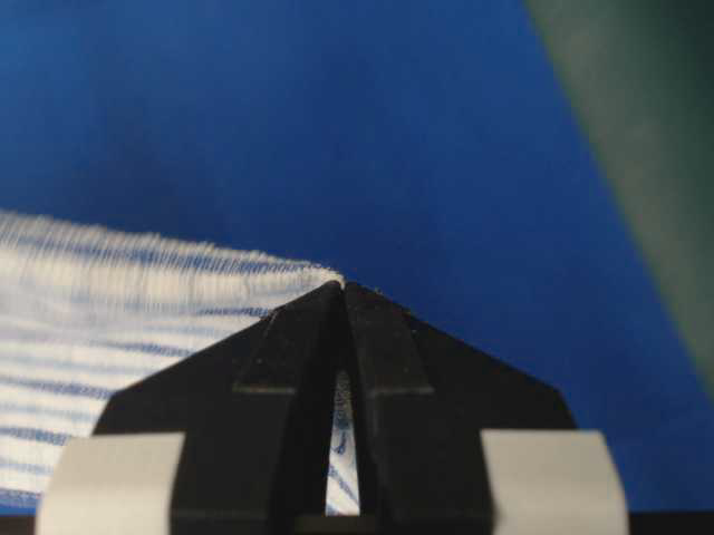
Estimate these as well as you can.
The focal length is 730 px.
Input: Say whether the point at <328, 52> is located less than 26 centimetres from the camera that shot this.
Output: no
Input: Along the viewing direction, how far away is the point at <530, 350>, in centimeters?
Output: 31.1
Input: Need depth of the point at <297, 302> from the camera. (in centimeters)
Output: 13.1
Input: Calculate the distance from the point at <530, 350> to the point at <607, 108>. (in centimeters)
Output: 13.0
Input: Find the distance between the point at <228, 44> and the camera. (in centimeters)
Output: 34.3
